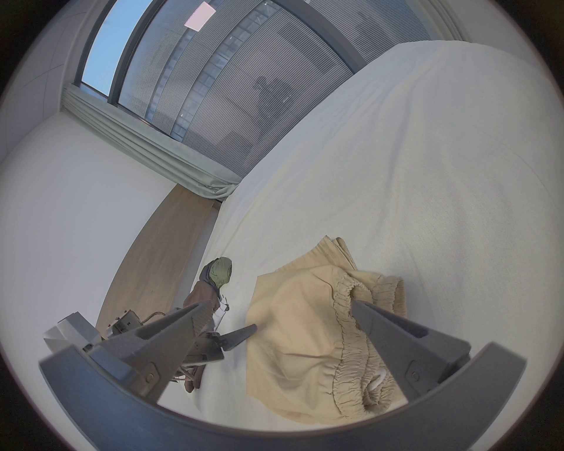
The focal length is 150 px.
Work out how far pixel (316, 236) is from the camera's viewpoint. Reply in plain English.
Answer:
The depth is 284 mm.
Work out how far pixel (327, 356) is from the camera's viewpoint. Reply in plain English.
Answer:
The depth is 142 mm.
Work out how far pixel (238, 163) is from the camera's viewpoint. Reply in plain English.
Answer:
The depth is 1298 mm.
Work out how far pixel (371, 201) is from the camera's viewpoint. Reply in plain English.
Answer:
The depth is 220 mm.
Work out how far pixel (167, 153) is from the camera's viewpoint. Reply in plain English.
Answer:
The depth is 999 mm.
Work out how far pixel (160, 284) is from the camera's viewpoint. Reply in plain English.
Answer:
The depth is 761 mm.
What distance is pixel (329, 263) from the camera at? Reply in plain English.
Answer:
It's roughly 221 mm from the lens.
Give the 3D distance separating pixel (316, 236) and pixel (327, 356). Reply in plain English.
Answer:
196 mm or so.
